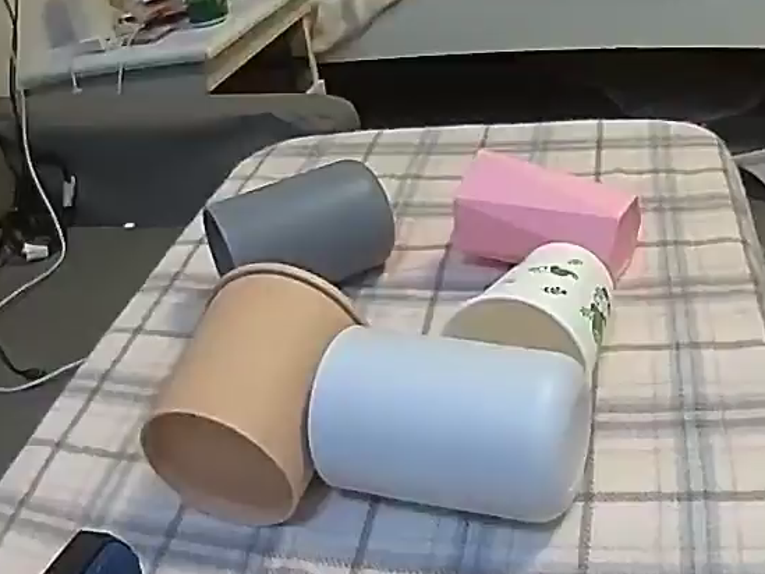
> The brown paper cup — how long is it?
4.6 inches
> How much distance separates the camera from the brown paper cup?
12.8 inches
